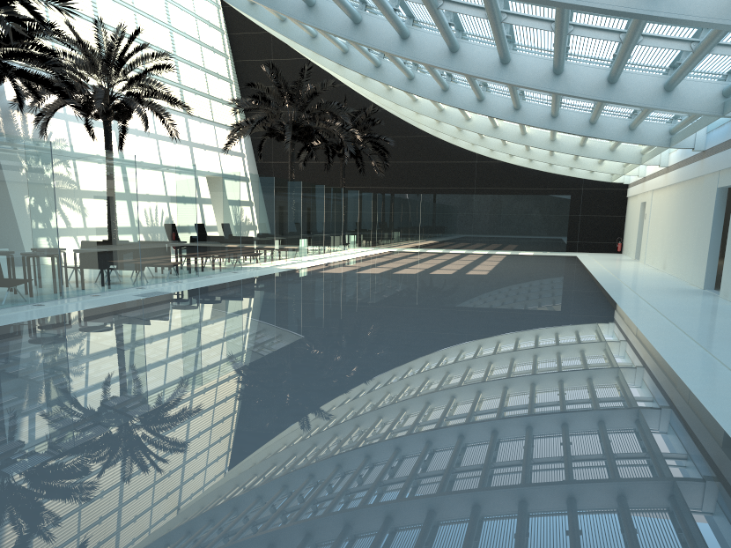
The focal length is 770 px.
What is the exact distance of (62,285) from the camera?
13662 millimetres

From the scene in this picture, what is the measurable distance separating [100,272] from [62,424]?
9790 mm

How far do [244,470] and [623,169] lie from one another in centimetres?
2986

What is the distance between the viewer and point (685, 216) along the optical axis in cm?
2196

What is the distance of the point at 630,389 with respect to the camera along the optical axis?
23.7 ft

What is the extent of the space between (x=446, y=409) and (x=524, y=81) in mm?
9909

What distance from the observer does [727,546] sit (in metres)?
3.63

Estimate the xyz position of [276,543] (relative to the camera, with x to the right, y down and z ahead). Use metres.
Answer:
(-0.43, 1.28, 3.53)

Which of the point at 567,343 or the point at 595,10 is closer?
the point at 595,10

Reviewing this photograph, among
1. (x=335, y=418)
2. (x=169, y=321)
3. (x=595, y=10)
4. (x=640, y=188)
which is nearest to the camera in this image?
(x=335, y=418)

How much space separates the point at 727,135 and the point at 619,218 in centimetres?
2124

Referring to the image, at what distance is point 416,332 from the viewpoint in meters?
10.7

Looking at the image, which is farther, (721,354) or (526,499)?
(721,354)

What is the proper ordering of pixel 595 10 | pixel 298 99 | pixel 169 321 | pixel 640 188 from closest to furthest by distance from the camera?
pixel 595 10 → pixel 169 321 → pixel 298 99 → pixel 640 188

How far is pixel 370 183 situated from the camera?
134 ft

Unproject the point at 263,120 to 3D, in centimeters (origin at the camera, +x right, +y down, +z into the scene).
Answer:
(-360, -529, 2846)

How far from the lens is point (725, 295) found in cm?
1601

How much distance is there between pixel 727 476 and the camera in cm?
472

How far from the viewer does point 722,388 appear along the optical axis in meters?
7.30

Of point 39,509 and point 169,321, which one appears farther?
point 169,321

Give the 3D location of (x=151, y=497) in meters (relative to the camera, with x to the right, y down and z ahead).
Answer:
(-1.19, 1.23, 4.10)

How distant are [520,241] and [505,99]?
1789 centimetres

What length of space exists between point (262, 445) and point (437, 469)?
4.09ft
